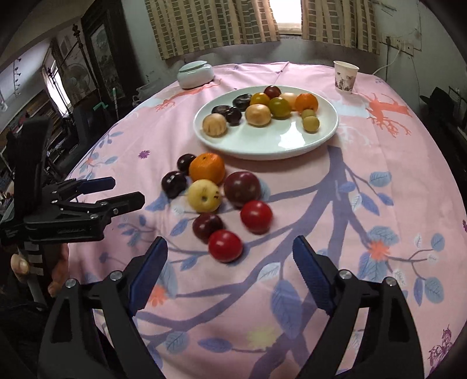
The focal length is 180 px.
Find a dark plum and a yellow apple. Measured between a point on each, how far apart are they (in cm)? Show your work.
Dark plum: at (233, 115), depth ≈ 30.0 cm
Yellow apple: at (203, 194), depth ≈ 19.1 cm
Offset across the image ≈ 14.2 cm
Depth offset = 30.0 − 19.1 = 10.9 cm
Straight-line distance = √(offset across the image² + depth offset²) = √(14.2² + 10.9²) = 17.9 cm
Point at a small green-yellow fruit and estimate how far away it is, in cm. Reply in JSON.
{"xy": [311, 124], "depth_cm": 24.7}
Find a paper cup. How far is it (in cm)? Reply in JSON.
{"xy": [345, 76], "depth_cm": 32.5}
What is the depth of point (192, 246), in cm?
18.4
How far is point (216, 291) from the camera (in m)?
0.148
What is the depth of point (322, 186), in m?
0.203
